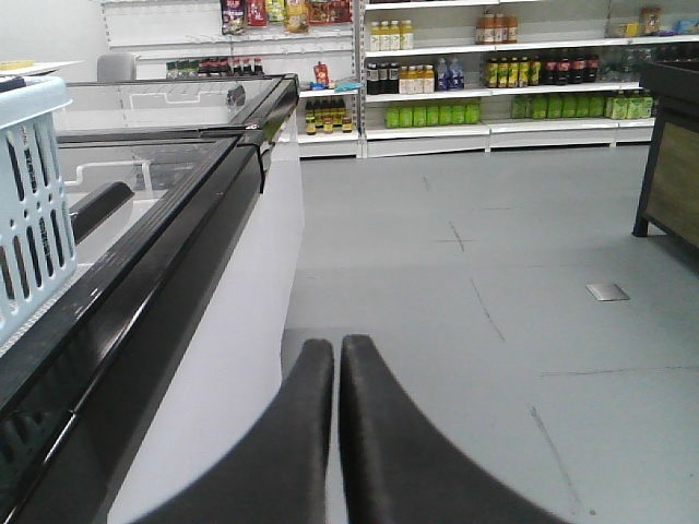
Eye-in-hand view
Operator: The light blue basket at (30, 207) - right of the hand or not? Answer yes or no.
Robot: no
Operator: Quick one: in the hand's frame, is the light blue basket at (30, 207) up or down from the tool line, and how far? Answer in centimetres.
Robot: down 4
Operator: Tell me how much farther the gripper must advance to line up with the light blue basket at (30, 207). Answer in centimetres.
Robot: 25
